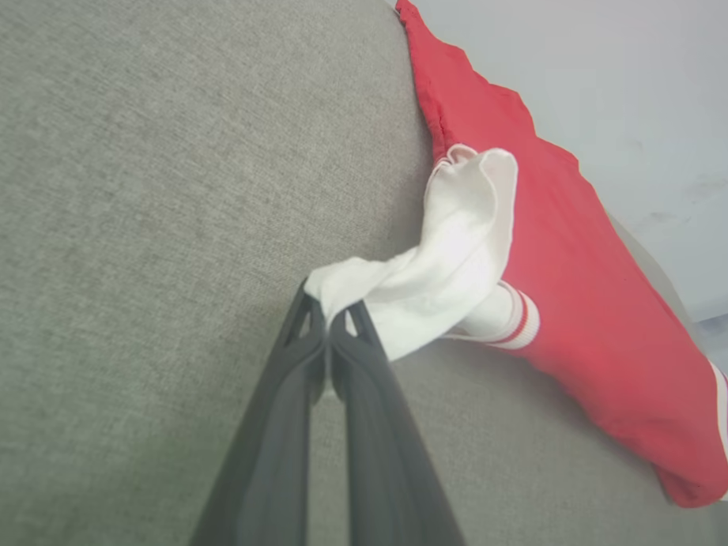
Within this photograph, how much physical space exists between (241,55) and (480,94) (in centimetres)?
22.9

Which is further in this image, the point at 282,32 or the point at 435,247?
the point at 282,32

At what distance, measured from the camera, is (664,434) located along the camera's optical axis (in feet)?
0.87

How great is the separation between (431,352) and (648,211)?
2.737 ft

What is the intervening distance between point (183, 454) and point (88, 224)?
0.08 m

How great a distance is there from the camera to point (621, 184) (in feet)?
2.49

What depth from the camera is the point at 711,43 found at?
54.9 cm

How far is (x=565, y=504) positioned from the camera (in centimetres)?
22.6

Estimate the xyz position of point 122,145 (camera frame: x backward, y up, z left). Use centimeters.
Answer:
(-13.5, 4.7, 9.0)

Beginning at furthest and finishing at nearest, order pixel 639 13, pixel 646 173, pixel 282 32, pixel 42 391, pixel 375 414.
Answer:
pixel 646 173
pixel 639 13
pixel 282 32
pixel 42 391
pixel 375 414

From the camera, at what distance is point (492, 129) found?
1.019ft

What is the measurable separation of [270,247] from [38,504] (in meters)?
0.11

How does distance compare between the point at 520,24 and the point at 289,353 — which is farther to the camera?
the point at 520,24

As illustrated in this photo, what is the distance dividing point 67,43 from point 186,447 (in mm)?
156

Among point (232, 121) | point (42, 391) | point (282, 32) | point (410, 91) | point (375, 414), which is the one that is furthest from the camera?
point (410, 91)

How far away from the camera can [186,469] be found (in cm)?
12.1

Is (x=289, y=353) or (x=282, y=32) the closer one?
(x=289, y=353)

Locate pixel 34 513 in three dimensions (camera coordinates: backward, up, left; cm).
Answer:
(-9.7, -6.6, 8.9)

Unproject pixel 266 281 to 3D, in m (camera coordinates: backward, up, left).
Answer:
(-0.153, -0.003, 0.039)

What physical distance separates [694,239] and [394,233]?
0.95 metres

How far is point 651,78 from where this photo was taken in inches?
23.54

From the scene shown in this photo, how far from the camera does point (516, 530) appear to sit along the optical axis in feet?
0.64

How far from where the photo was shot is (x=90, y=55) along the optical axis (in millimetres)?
138
